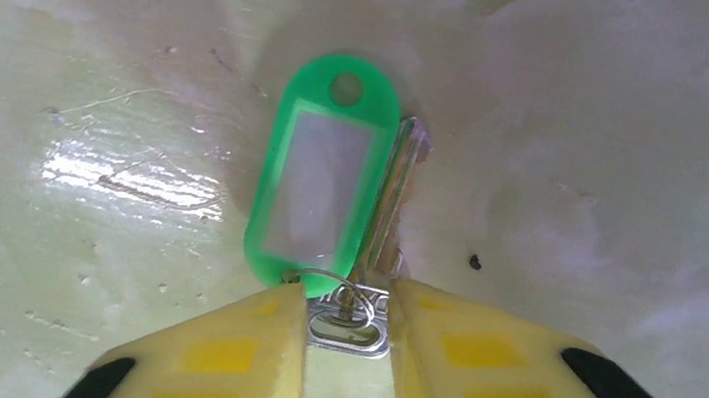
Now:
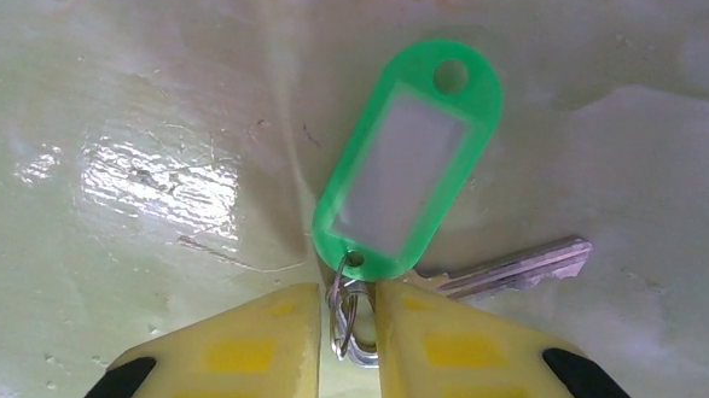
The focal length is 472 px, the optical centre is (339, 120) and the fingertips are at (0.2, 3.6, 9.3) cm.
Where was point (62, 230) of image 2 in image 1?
out of view
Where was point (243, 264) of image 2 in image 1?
[168, 202]
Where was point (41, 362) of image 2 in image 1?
out of view
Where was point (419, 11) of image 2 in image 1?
out of view
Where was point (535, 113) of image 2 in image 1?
[449, 22]
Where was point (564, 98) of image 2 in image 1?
[477, 3]
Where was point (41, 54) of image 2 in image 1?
out of view
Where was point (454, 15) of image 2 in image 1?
out of view
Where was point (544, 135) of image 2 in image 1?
[460, 44]
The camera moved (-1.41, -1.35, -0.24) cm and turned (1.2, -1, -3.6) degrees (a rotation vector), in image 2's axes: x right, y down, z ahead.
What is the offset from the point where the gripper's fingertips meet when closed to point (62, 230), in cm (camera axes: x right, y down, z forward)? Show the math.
Same point in image 1: out of view, so can't triangulate
Estimated depth ≈ 9.7 cm
Right of the camera = (x - centre x) · depth / focal length = (62 - 339) · 9.7 / 472 = -5.7 cm
Down from the camera = (y - centre y) · depth / focal length = (230 - 120) · 9.7 / 472 = 2.3 cm
From the fingertips = (right, down, depth) - fingertips = (-5.7, 2.3, 9.7) - (0.2, 3.6, 9.3) = (-5.9, -1.3, 0.4) cm
Would closing now pinch that exact spot? no
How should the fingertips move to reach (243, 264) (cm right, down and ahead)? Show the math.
Same point in image 1: (168, 202)
Lens distortion: small
Without the rotation = (168, 202) rotated by (-1.2, 1, 3.6) degrees = (172, 201)
Disparity in x = 172 - 243 = -71 px
Pixels from centre = 172 - 339 = -167 px
Depth = (focal length · move right - pixels from centre · move ahead) / disparity = (472 · (-1.41) - (-167) · (-0.24)) / (-71) = (-665.52 - 40.08) / (-71) = -705.6 / (-71) = 9.9 cm
Right of the camera = (x - centre x) · depth / focal length = (243 - 339) · 9.9 / 472 = -2.0 cm
Down from the camera = (y - centre y) · depth / focal length = (264 - 120) · 9.9 / 472 = 3.0 cm
From the fingertips = (right, down, depth) - fingertips = (-2.0, 3.0, 9.9) - (0.2, 3.6, 9.3) = (-2.2, -0.6, 0.6) cm
Would closing now pinch that exact spot? maybe
